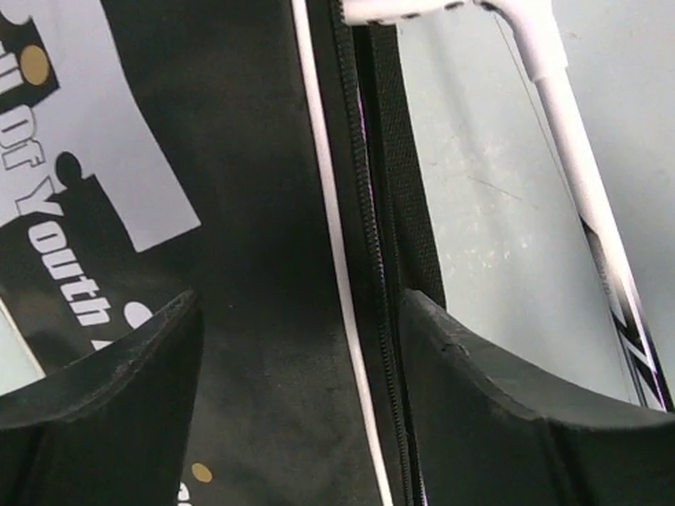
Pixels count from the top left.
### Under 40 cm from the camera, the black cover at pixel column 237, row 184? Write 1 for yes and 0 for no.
1

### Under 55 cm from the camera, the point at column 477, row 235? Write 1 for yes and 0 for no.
1

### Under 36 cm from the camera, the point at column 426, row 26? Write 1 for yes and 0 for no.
1

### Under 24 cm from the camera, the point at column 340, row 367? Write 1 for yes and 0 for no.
1

